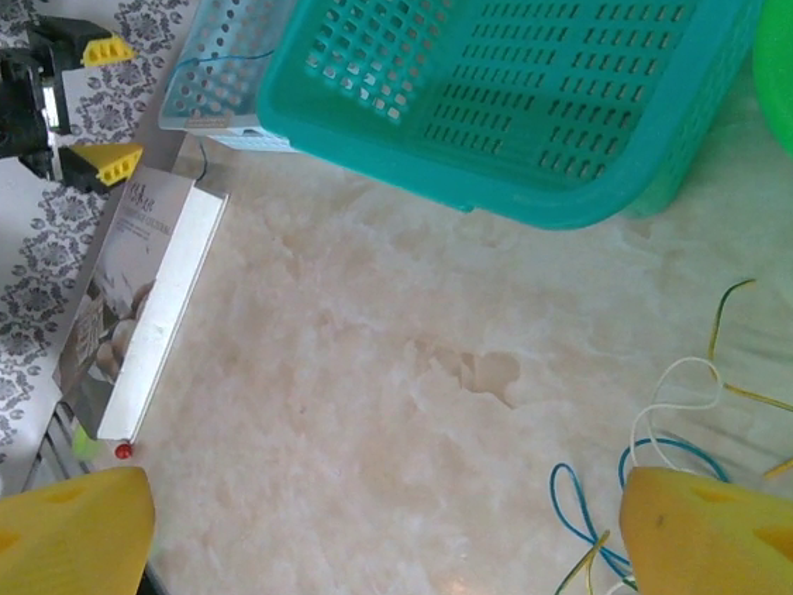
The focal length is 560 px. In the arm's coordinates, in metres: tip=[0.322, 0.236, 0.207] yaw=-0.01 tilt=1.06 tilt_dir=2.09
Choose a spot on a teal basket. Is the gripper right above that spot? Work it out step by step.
Teal basket: pixel (540, 83)
Where the gripper would land: (697, 507)
Offset right in the image ≈ -0.035 m
Offset up in the image ≈ 0.240 m
Image right, in the arm's axes = (cos(yaw), sin(yaw)) = (cos(-0.01), sin(-0.01)) = (1.000, -0.010)
Image up, in the arm's axes = (-sin(yaw), cos(yaw)) = (0.010, 1.000)
Move = offset right · image right + offset up · image up = -0.035 · (1.000, -0.010) + 0.240 · (0.010, 1.000) = (-0.033, 0.240) m
Goal = tip + move = (0.322, 0.236) + (-0.033, 0.240) = (0.289, 0.476) m
Distance to move = √((-0.033)² + 0.240²) = 0.242 m
Lined up (within 0.02 m)? 0.242 ≥ 0.02, so no
